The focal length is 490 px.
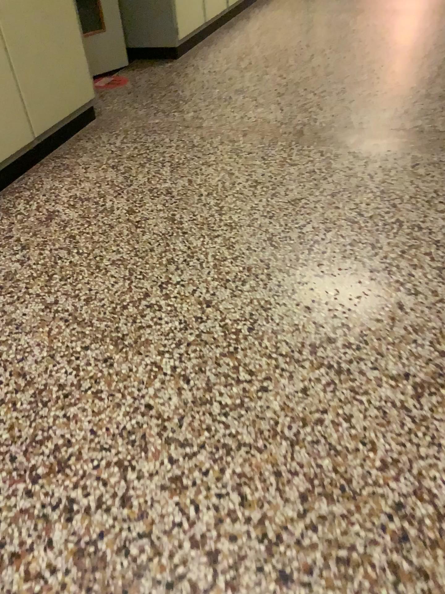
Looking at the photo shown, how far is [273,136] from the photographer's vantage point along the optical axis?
2842mm

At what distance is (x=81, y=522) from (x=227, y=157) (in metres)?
1.99

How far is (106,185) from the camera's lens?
249 cm

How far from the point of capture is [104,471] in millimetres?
1276

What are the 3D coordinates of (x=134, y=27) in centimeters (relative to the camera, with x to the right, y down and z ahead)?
(-71, -216, 403)

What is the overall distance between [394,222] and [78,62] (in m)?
2.04

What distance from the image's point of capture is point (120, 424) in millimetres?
1387

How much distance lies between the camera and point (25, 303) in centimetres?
182

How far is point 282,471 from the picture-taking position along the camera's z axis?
4.08 feet

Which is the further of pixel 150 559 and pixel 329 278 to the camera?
pixel 329 278

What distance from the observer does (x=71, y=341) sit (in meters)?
1.65

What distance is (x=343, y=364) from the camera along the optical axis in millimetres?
1492

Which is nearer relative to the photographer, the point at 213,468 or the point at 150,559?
the point at 150,559

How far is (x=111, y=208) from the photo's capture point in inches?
91.2

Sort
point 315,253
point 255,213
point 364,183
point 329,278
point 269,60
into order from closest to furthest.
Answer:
point 329,278
point 315,253
point 255,213
point 364,183
point 269,60

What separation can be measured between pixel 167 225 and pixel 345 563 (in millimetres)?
1508

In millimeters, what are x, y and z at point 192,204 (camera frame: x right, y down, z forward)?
(-136, -405, 2301)

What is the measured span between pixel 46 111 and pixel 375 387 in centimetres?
224

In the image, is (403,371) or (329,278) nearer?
(403,371)

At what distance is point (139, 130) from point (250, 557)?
259 cm

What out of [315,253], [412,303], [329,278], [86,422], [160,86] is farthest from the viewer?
[160,86]

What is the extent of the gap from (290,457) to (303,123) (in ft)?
7.41

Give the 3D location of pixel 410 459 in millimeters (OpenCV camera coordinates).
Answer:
(473, 423, 1232)
